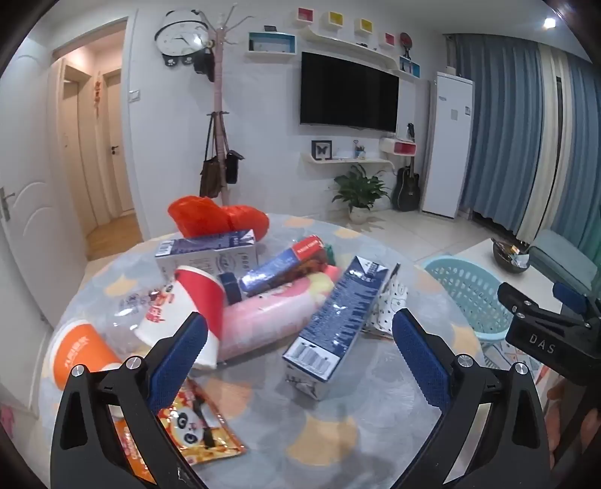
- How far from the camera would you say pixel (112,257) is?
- 162.6 cm
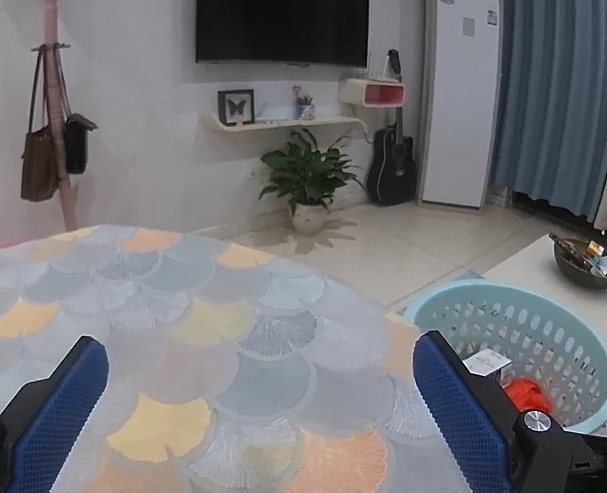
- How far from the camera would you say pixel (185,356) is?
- 23.8 cm
